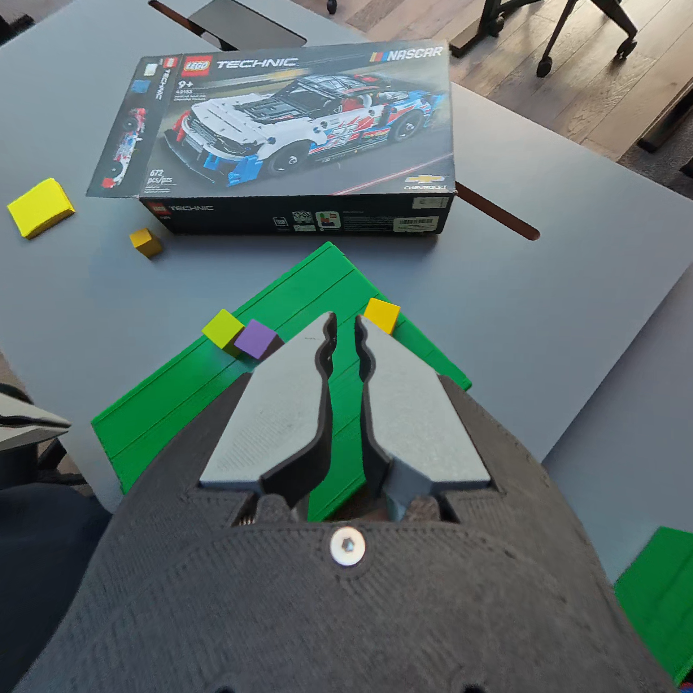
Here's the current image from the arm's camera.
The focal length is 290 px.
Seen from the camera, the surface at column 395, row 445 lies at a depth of 7.2 cm.
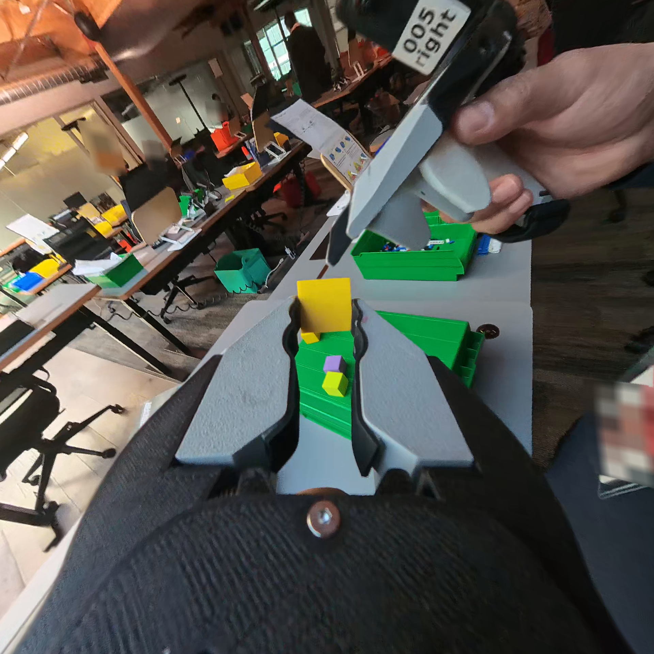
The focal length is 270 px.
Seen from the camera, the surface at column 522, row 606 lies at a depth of 4.0 cm.
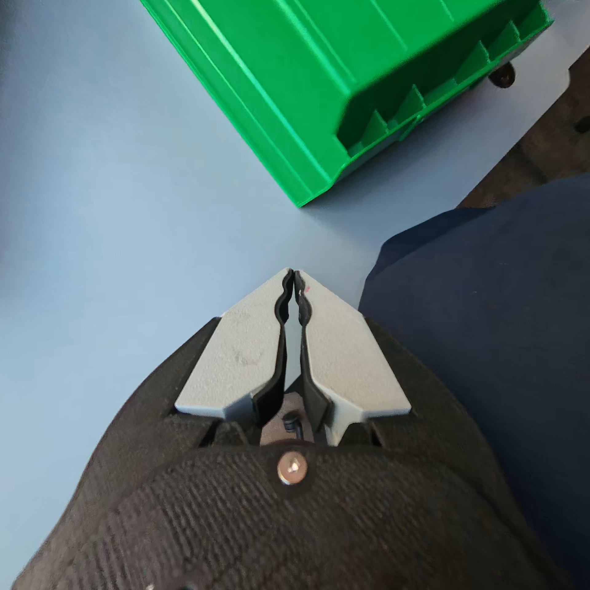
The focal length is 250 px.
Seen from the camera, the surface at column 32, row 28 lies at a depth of 19.3 cm.
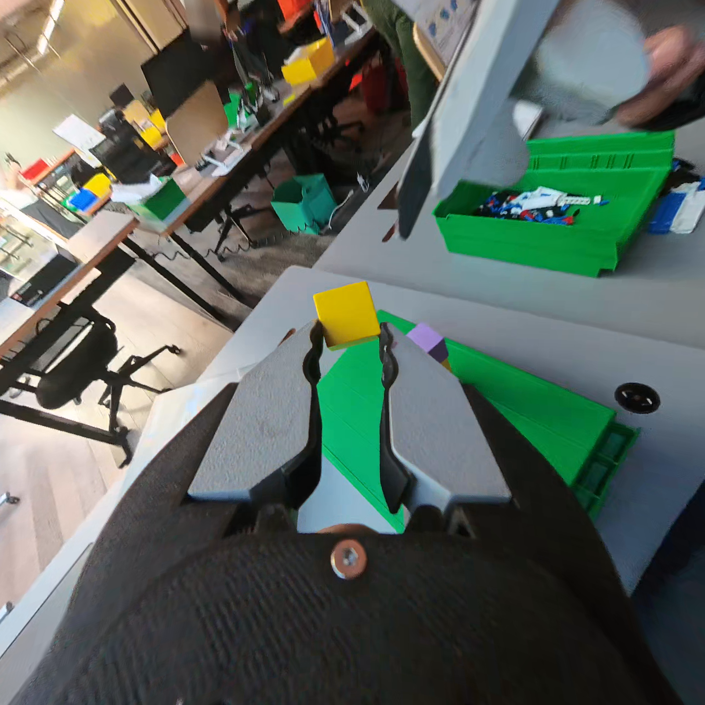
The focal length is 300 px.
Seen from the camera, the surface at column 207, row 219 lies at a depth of 161.2 cm.
